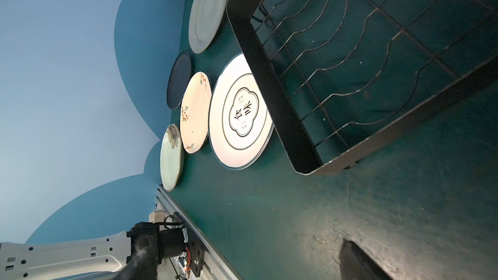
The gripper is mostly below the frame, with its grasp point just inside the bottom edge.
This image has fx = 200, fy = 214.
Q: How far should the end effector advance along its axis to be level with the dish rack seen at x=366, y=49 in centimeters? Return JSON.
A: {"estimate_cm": 17.1}
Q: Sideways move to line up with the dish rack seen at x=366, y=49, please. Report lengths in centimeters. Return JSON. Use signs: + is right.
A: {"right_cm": 13.5}
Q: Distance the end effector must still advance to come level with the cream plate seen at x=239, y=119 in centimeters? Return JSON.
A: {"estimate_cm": 30.0}
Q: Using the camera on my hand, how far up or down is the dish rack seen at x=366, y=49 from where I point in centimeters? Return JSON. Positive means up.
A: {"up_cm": 6.8}
